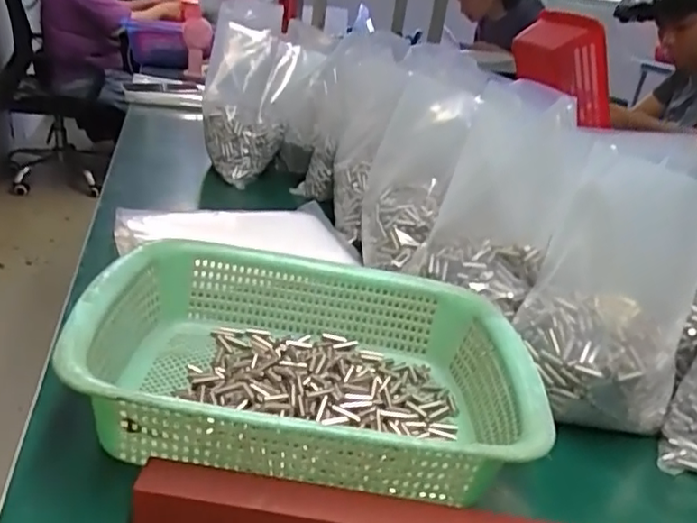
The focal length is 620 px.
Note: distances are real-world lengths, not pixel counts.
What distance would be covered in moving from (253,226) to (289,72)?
1.005 feet

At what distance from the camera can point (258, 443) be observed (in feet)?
1.12

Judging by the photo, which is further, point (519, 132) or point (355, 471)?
point (519, 132)

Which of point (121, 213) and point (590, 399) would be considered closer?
point (590, 399)

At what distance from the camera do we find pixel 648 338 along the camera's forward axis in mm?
473

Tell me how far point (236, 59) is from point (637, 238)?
2.111 ft

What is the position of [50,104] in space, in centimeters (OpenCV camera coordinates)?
(-112.4, -59.2, 230.5)

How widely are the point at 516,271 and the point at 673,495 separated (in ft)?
0.71

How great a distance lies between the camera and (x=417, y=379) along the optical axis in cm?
49.9

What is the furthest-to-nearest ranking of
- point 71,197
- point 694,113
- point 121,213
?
point 71,197 > point 694,113 > point 121,213

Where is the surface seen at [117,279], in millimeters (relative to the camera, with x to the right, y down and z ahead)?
(-159, 12, 418)

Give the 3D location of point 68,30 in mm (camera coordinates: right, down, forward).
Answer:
(-922, -758, 2015)

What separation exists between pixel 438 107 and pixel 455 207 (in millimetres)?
176

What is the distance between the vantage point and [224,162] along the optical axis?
89.8 centimetres

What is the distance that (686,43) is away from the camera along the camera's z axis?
1.32 m

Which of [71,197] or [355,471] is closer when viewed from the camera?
[355,471]

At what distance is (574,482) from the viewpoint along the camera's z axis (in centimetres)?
50.2

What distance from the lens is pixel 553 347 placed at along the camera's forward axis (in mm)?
470

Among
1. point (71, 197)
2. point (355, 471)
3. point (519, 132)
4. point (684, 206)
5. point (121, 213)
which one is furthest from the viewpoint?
point (71, 197)

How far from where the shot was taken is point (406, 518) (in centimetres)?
33.0

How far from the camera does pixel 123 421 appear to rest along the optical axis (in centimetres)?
33.7

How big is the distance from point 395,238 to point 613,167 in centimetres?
25.4

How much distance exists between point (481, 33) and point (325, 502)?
7.263 feet
